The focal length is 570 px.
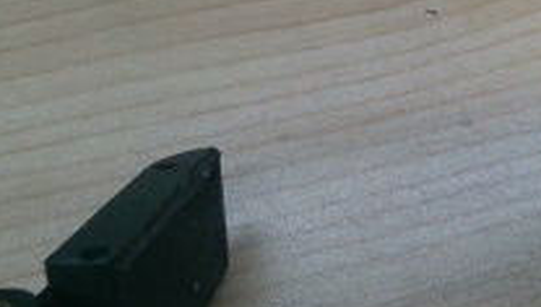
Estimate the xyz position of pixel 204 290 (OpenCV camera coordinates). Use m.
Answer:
(-0.009, 0.020, 0.086)

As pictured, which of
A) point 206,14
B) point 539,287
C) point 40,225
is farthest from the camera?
point 206,14

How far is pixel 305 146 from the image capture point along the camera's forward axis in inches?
4.56

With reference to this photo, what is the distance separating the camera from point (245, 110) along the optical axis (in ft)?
0.40

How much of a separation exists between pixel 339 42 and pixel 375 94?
1.7 cm

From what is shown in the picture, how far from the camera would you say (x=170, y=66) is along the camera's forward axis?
13.1cm

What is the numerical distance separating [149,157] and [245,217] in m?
0.02

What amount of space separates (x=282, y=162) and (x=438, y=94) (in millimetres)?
36

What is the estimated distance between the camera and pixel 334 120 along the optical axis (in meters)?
0.12

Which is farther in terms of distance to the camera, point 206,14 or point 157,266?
point 206,14

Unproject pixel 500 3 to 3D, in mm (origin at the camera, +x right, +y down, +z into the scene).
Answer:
(54, -36, 126)

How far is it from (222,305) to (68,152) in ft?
0.15

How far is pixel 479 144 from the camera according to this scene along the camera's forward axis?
110 millimetres

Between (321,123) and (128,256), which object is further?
(321,123)

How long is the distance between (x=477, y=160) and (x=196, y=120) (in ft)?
0.19

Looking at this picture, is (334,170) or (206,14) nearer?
(334,170)

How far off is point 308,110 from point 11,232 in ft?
0.20

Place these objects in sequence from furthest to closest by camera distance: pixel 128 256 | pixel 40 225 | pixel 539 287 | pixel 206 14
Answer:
pixel 206 14, pixel 40 225, pixel 539 287, pixel 128 256

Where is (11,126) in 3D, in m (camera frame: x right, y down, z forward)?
(-0.053, -0.006, 0.129)

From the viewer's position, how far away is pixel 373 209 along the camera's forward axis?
10.7 cm

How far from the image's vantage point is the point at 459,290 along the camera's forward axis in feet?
0.32

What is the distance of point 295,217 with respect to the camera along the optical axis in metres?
0.11

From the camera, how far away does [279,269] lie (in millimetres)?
104
